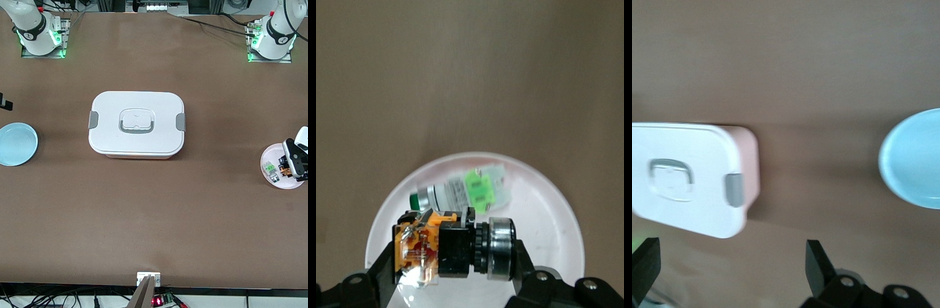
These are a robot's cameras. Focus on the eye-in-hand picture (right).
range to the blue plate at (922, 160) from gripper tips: 434 millimetres
